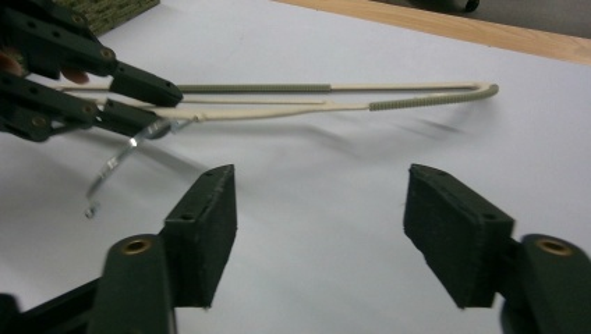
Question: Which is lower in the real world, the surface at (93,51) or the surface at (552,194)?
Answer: the surface at (552,194)

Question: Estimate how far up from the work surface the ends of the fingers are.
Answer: 8.5 cm

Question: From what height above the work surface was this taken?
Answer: 17.8 cm

